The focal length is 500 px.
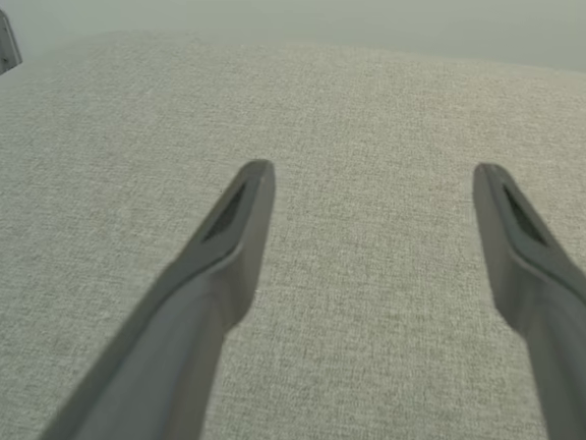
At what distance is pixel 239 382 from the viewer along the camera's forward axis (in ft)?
0.662

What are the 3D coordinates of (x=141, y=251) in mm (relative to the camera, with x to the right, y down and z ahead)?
(-71, 14, 249)

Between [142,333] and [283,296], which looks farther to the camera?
[283,296]

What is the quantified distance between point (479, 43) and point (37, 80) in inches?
22.58

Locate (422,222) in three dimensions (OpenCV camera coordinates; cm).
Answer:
(6.8, 0.1, 25.4)

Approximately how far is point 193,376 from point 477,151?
0.863 feet

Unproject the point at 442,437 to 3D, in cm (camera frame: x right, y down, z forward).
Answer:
(5.4, 7.8, 18.3)

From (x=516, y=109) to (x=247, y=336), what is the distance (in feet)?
0.820

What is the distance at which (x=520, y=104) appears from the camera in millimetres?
344

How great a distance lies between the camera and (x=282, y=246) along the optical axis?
0.807 ft

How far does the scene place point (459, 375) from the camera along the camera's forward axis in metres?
0.198

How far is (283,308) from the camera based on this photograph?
22.3cm

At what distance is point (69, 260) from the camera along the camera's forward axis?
9.74 inches

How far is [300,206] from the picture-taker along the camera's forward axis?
0.870ft

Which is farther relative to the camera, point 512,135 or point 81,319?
point 512,135

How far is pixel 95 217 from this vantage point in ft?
0.878

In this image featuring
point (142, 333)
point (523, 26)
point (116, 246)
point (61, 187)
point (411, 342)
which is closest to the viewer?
point (142, 333)

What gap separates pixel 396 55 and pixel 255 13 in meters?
0.394

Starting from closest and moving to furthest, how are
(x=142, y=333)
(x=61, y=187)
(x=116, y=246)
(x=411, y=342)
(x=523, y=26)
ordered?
(x=142, y=333), (x=411, y=342), (x=116, y=246), (x=61, y=187), (x=523, y=26)

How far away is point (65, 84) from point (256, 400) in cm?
30.3

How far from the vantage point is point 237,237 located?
0.085 metres

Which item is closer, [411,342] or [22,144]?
[411,342]

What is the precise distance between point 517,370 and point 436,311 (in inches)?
1.54
